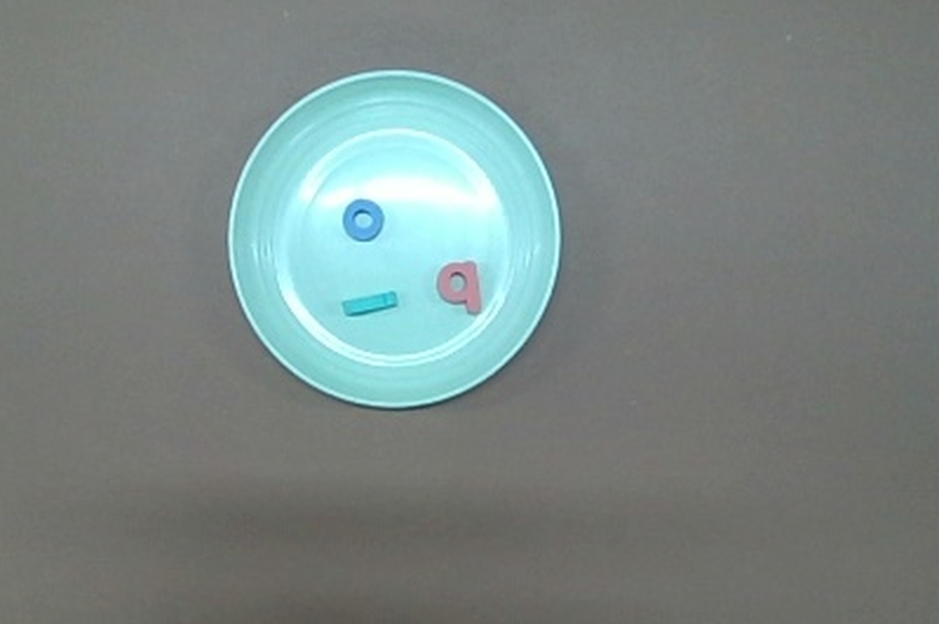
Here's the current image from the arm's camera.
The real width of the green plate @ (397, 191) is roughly 19.7 cm.
